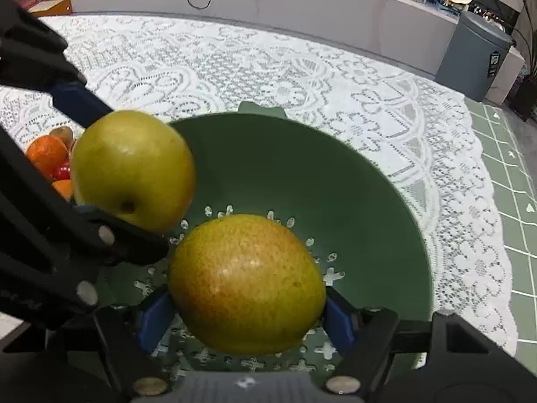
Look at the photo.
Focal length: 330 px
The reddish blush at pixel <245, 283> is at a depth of 4.2 in.
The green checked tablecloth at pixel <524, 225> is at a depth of 11.0 in.
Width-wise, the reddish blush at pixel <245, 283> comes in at 2.1 in.
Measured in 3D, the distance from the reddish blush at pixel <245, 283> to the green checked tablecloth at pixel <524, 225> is 14.3 in.
